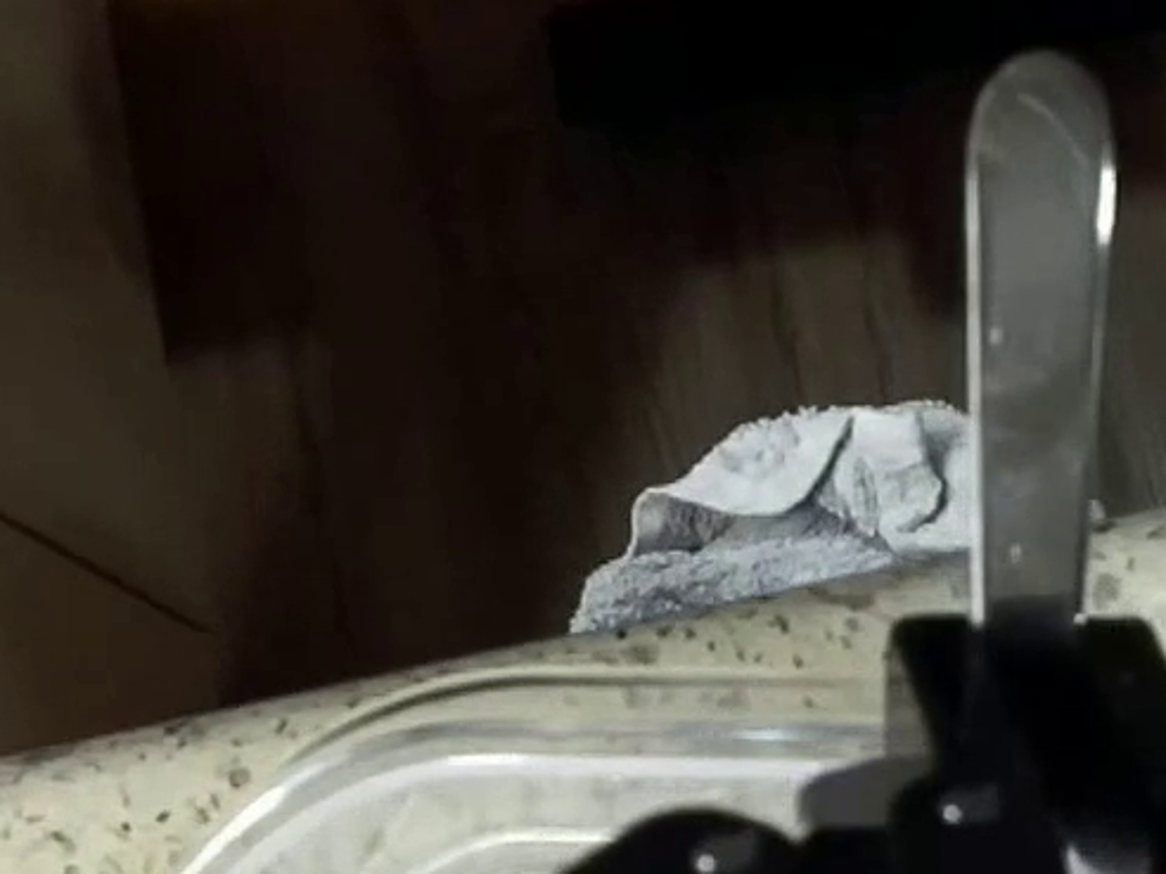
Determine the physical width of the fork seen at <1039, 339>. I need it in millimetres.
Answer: 12 mm.
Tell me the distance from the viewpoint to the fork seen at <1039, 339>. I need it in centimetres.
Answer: 15.2 cm.
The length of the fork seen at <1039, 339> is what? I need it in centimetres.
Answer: 5.0 cm.
